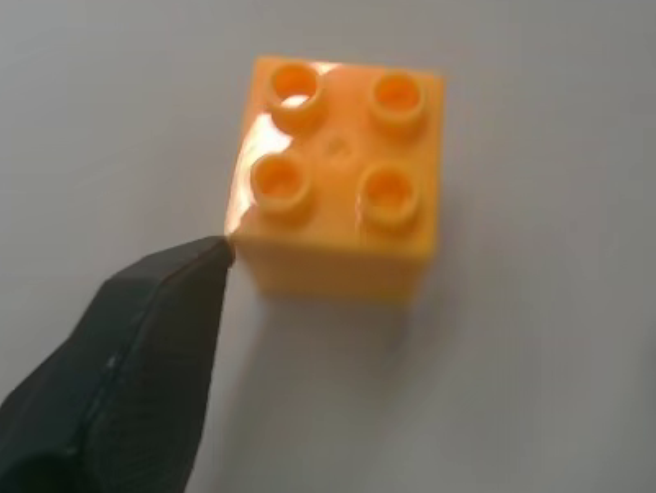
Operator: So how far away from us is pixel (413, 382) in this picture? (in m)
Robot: Approximately 0.122m.
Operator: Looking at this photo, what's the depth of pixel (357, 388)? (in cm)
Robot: I'd say 12.2cm.
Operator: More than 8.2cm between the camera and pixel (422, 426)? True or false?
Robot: True.
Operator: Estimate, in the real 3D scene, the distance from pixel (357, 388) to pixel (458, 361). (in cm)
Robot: About 2.0cm.
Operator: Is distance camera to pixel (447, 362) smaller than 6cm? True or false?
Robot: False.
